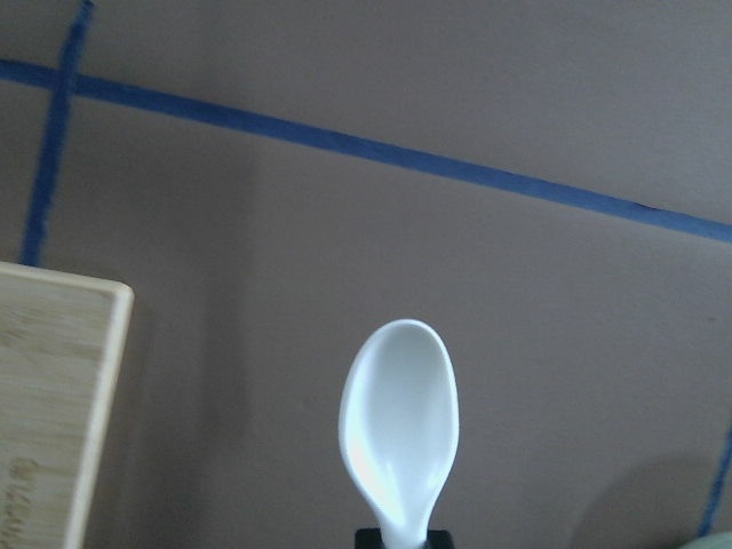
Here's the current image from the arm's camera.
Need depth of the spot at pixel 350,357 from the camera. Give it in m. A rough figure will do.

0.28

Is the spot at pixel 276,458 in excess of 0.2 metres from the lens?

Yes.

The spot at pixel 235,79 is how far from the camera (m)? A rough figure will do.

0.25

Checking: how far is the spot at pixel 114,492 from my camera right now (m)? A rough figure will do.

0.26

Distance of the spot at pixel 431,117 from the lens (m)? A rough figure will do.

0.27

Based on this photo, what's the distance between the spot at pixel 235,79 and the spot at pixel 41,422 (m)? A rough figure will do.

0.18

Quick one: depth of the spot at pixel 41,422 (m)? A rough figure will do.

0.24

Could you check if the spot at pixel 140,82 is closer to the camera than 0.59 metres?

Yes.

